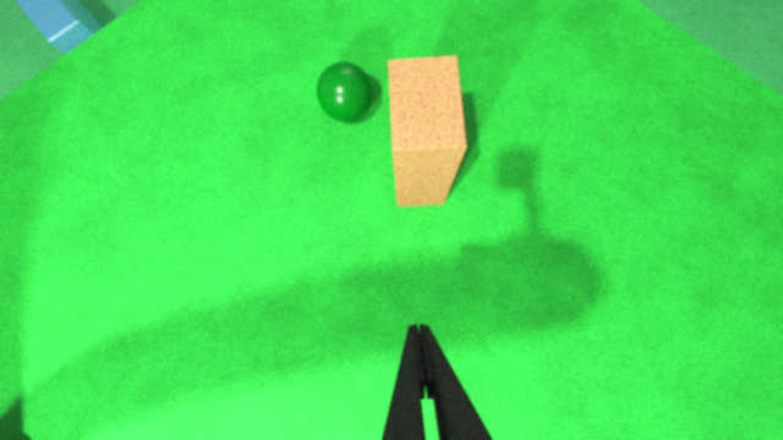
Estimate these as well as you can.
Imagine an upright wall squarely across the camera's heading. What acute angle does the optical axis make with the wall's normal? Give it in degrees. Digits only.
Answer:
76
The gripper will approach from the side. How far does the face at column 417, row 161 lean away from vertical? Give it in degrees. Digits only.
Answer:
0
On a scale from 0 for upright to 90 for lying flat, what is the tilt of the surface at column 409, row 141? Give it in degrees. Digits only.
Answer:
90
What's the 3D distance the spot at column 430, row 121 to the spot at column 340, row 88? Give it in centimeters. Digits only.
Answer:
15
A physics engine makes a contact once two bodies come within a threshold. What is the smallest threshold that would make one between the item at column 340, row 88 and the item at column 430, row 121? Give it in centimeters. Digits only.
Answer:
4
